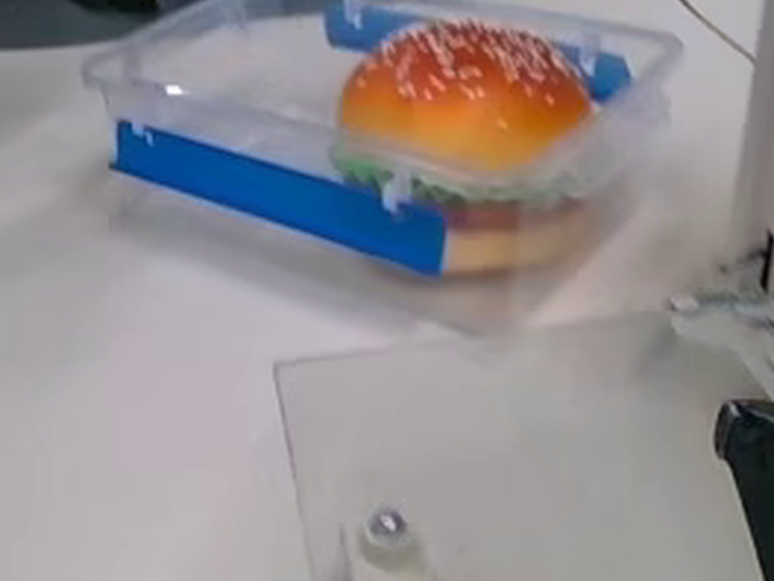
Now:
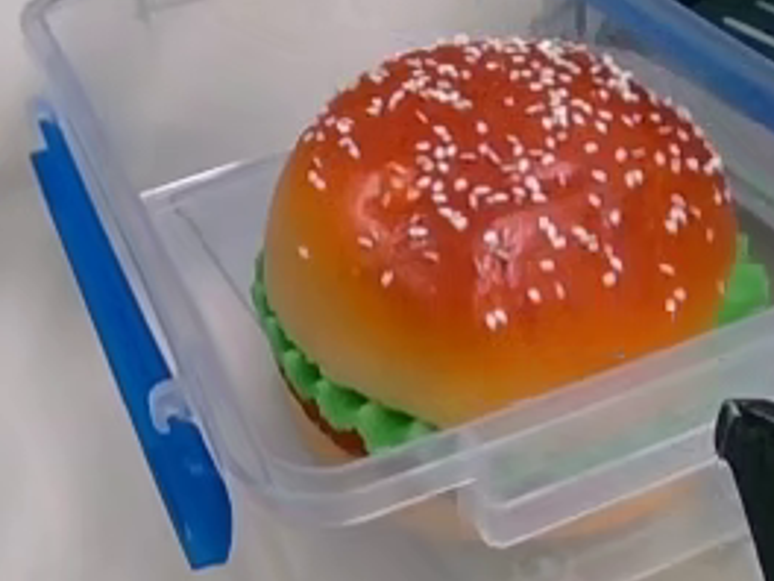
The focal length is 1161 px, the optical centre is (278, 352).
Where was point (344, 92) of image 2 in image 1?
moved
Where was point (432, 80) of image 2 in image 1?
moved
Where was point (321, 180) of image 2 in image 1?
moved
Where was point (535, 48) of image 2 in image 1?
moved
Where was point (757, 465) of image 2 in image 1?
on the gripper
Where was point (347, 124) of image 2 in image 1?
moved
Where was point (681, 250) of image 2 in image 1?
moved
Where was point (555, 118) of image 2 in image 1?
moved
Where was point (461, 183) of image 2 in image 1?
moved
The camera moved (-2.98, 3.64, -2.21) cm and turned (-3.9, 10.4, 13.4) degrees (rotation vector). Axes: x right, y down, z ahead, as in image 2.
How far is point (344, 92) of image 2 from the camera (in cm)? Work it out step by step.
Same point in image 1: it moved, so can't triangulate
Depth by eye ≈ 24.1 cm
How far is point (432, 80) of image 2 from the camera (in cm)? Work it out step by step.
Same point in image 1: it moved, so can't triangulate
Depth by eye ≈ 22.9 cm
